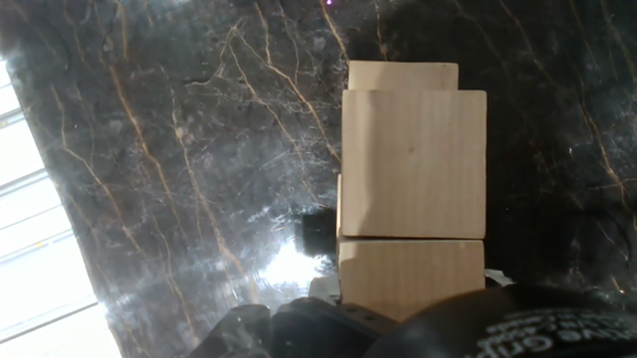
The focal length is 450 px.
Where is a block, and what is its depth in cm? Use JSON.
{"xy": [414, 132], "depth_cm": 18.3}
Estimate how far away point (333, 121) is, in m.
0.30
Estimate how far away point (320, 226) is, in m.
0.30
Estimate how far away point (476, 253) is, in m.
0.19
